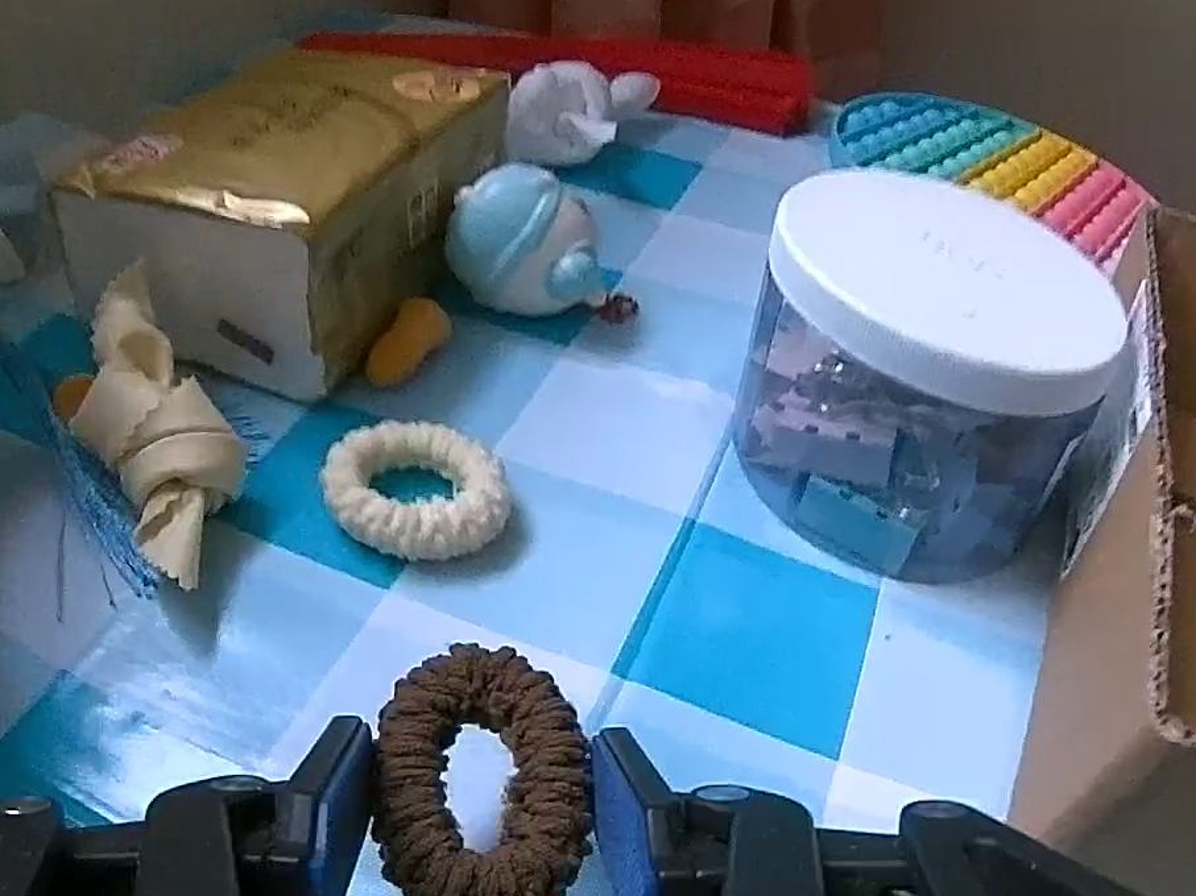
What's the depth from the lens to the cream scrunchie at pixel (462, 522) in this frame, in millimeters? Around 237 millimeters.
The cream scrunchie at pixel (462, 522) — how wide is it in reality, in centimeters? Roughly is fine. Around 5 centimeters.
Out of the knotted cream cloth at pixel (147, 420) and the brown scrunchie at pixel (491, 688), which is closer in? The brown scrunchie.
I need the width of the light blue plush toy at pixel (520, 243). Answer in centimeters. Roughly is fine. Around 5 centimeters.
